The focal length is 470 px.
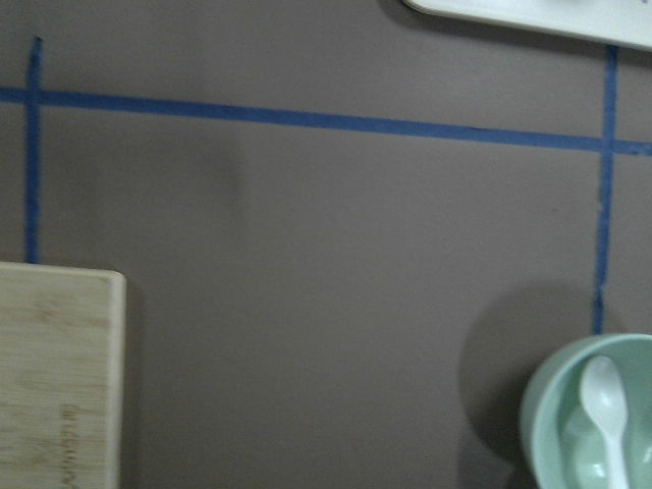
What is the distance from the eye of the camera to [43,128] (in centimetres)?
31.5

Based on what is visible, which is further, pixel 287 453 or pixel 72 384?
pixel 287 453

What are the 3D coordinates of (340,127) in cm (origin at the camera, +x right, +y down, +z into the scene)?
(1.0, -8.4, 33.2)

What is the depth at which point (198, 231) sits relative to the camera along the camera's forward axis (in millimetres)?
326

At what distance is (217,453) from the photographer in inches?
13.13

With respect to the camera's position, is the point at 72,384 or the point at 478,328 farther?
the point at 478,328

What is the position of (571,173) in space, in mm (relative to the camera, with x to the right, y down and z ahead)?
(179, -54, 348)

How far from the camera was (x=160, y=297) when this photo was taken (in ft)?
1.069

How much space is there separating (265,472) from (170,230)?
7.20 inches

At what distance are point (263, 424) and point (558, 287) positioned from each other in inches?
9.32

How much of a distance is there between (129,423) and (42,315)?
0.094m

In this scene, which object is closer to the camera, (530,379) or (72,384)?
(72,384)

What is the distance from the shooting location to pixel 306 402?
1.107ft

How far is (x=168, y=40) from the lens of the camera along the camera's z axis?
0.319 m

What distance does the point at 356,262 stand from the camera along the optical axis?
0.337 m

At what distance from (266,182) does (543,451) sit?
27.1 cm

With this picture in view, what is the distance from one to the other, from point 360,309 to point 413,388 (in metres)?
0.070

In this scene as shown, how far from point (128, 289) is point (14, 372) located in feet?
0.282

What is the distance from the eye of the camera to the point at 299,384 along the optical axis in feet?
1.104

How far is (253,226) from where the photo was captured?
329mm

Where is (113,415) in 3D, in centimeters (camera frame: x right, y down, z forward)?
(-14.1, 11.1, 31.3)
